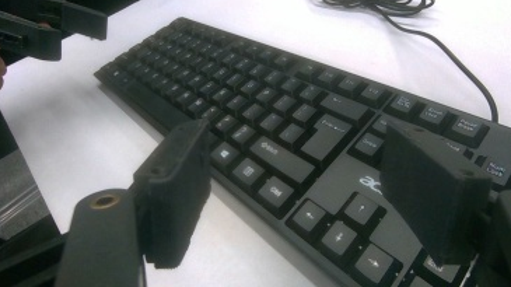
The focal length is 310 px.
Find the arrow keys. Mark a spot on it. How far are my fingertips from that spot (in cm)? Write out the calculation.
Where the fingertips would meet: at (292, 136), depth ≈ 11.2 cm
Arrow keys: at (336, 224), depth ≈ 15.5 cm
Ahead = object depth − fingertip depth = 15.5 − 11.2 = 4.3 cm
Right of the fingertips ≈ 2.6 cm
Down from the fingertips ≈ 4.7 cm
Distance = √(ahead² + right² + down²) = √(4.3² + 2.6² + 4.7²) = 6.9 cm
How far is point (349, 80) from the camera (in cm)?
22.5
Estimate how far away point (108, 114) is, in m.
0.302
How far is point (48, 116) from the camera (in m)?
0.323
